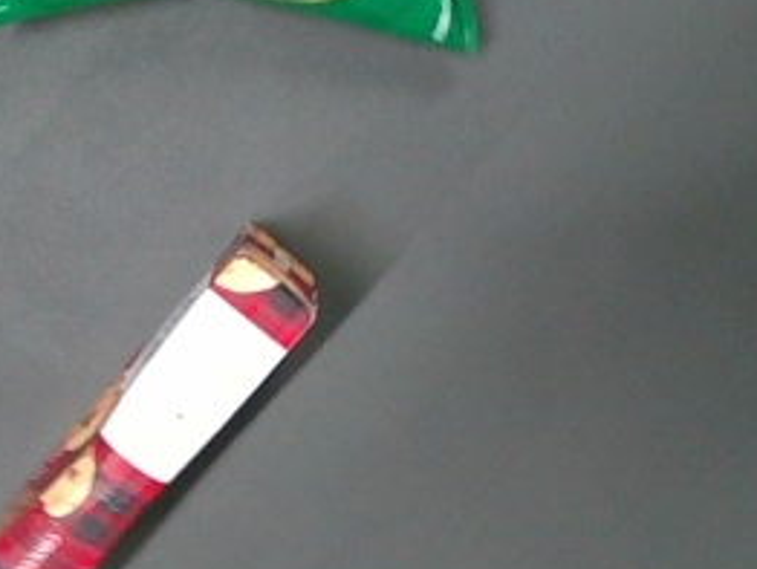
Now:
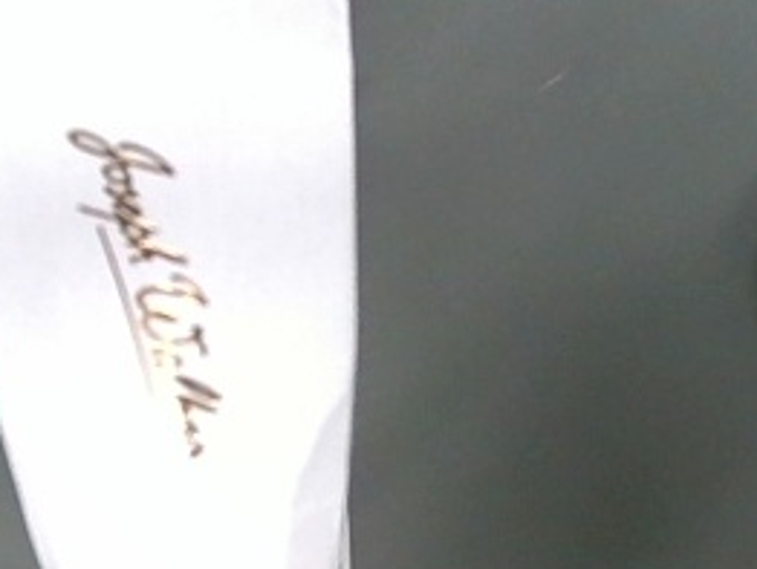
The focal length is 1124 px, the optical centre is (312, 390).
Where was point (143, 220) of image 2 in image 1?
out of view
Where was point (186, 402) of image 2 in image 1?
out of view
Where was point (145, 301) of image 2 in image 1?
out of view
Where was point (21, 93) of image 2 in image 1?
out of view
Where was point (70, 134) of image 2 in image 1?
out of view
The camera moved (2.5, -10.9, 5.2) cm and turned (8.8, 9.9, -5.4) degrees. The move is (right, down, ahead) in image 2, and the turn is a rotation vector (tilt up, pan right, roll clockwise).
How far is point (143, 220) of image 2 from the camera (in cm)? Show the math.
Same point in image 1: out of view, so can't triangulate
Depth ≈ 9.6 cm
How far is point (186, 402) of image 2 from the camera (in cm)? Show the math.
Same point in image 1: out of view, so can't triangulate
Depth ≈ 10.0 cm
